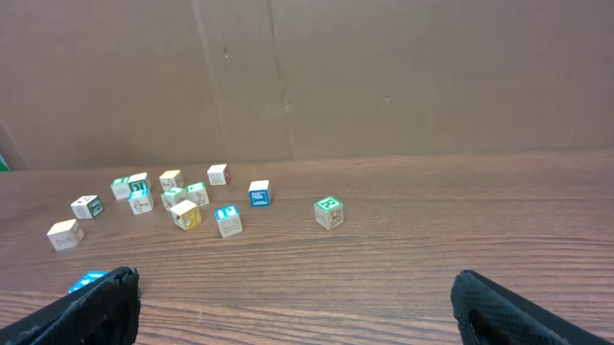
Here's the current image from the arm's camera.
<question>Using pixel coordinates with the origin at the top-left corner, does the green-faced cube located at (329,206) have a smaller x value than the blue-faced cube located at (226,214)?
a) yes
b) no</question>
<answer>b)</answer>
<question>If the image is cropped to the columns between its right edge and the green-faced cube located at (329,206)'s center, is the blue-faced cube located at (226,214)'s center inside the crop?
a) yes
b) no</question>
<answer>b)</answer>
